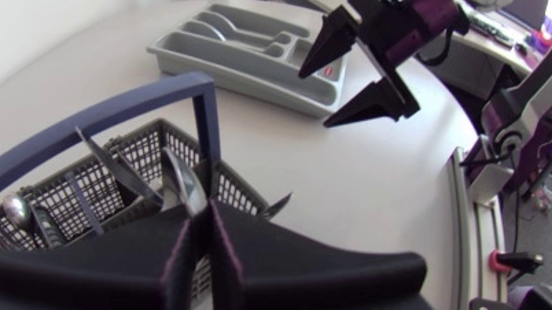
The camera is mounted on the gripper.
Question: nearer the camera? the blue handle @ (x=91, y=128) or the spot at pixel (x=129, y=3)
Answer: the blue handle @ (x=91, y=128)

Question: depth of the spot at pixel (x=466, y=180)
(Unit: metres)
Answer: about 0.429 meters

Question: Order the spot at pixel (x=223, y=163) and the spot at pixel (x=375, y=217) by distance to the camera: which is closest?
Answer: the spot at pixel (x=223, y=163)

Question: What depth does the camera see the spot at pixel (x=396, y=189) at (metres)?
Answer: about 0.448 meters

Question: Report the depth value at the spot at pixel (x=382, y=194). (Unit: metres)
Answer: about 0.437 meters

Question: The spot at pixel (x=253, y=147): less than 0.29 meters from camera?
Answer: no

